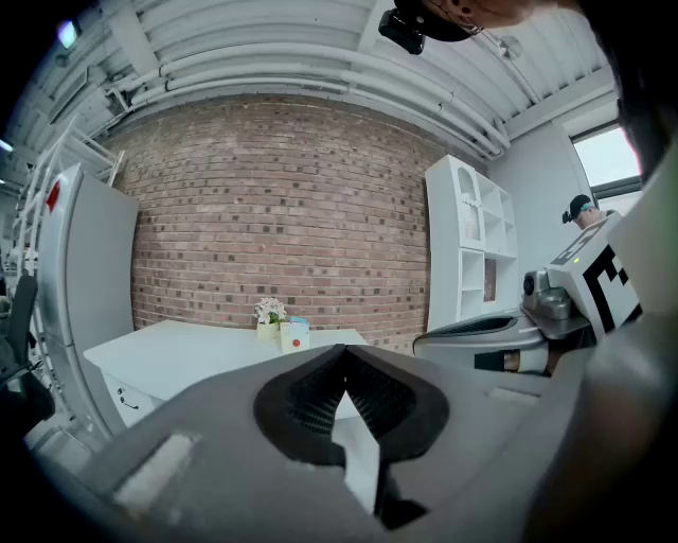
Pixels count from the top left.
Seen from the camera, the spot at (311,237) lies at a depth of 36 in.
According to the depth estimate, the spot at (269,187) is 33 in from the camera.
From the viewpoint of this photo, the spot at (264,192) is 33 in away.
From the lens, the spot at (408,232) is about 42 in away.
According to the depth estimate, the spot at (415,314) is 43 in from the camera.
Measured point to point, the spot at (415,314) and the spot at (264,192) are 51 in apart.
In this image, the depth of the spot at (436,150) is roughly 48 in.
